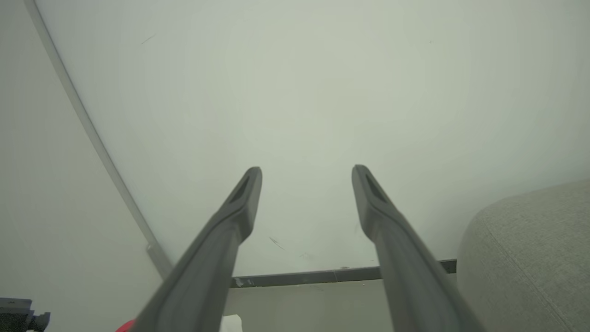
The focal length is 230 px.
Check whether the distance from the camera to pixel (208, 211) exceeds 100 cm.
No
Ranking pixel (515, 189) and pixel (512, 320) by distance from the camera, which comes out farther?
pixel (515, 189)
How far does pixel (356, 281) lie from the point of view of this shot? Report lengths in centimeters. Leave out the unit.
76.2
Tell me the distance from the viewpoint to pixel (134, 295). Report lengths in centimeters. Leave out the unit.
77.2
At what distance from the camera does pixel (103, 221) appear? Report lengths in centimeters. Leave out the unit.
73.1
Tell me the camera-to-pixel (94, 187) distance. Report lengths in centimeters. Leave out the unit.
72.6
